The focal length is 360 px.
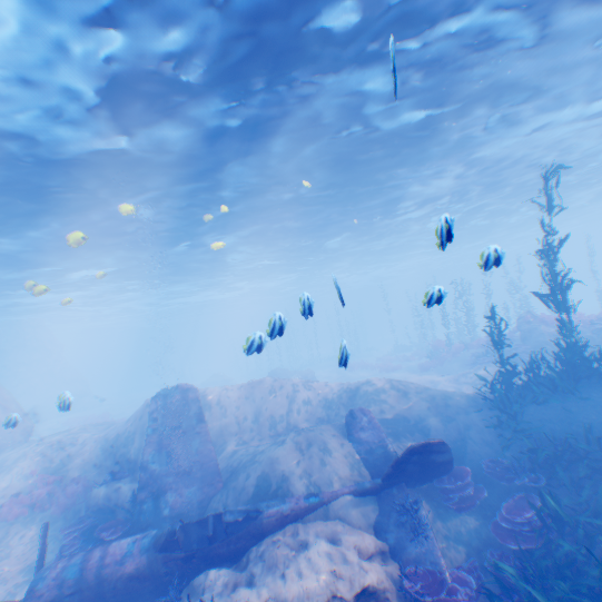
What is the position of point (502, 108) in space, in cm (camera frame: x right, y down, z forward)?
(843, -802, 1479)

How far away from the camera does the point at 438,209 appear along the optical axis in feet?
96.1

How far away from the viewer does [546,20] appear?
10270 mm

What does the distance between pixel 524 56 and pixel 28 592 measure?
20.4m

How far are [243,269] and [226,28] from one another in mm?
31668

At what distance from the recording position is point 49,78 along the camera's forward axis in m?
9.34

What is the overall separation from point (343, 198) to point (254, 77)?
12.5 meters

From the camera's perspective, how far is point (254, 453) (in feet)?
36.7

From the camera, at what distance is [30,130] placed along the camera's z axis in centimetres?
1118

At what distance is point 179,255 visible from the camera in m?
28.9

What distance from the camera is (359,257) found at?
46.2 metres

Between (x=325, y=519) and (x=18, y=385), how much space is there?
162 ft

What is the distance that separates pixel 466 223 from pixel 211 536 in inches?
1452

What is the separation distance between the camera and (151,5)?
25.8 feet

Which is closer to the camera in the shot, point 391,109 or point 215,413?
point 391,109

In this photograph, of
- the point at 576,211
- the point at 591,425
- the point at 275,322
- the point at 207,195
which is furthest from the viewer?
the point at 576,211

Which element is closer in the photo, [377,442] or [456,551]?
[456,551]

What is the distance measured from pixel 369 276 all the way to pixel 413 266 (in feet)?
28.4

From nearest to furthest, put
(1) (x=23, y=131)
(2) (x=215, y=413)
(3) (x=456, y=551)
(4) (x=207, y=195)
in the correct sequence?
(3) (x=456, y=551) → (1) (x=23, y=131) → (2) (x=215, y=413) → (4) (x=207, y=195)

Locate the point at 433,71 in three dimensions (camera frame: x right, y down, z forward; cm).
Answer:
(435, -750, 1167)

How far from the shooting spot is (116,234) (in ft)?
70.5

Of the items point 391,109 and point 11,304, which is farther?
point 11,304

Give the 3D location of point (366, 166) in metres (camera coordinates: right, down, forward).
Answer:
(3.37, -6.84, 18.15)
